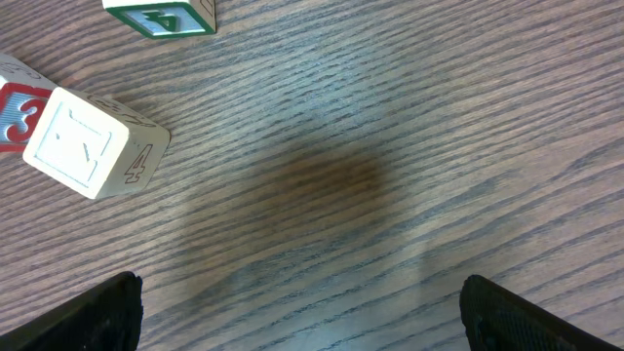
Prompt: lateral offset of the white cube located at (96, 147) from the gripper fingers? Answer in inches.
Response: Left: 2.9 in.

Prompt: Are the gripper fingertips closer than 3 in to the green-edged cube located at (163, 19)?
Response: No.

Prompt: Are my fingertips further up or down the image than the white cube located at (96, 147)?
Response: Down.

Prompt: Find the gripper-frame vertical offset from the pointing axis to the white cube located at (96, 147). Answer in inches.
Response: Up: 1.3 in.

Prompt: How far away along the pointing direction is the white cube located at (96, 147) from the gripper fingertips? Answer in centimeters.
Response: 3.0 cm.

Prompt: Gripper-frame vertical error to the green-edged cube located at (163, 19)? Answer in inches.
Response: Up: 3.0 in.

